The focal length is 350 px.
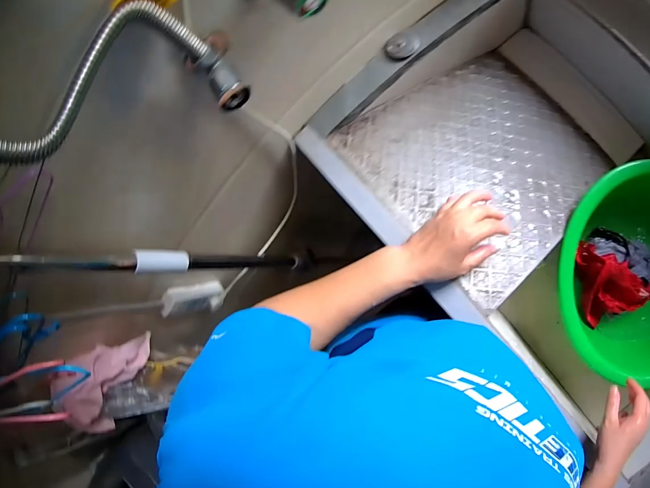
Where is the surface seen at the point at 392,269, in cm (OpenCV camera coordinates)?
(7.5, 2.8, 38.6)

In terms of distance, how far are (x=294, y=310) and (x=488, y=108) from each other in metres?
0.445

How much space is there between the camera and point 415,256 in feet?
1.258

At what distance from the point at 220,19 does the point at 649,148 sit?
70.6 centimetres

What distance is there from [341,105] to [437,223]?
0.234 meters

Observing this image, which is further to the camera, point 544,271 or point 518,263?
point 544,271

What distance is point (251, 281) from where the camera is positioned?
83.8 cm

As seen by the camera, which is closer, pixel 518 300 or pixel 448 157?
pixel 448 157

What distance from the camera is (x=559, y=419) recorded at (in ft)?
0.814

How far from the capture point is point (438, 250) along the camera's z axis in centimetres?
37.3

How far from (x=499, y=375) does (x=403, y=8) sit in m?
0.477

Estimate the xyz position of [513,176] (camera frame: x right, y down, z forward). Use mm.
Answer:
(277, -105, 462)

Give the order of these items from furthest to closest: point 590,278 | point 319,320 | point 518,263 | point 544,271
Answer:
1. point 544,271
2. point 590,278
3. point 518,263
4. point 319,320

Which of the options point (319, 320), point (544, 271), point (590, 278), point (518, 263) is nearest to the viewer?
point (319, 320)

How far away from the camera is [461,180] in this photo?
468 mm

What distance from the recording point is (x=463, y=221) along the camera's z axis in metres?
0.366

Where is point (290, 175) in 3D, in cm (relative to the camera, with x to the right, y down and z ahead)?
(-6.2, -11.7, 59.8)

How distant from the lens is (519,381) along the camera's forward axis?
248 millimetres

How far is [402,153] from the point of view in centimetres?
48.9

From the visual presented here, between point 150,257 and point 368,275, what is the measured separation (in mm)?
274

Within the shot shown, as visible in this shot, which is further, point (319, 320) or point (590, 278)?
point (590, 278)

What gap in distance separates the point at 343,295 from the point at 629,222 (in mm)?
556

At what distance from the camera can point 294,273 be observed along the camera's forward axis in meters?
0.824
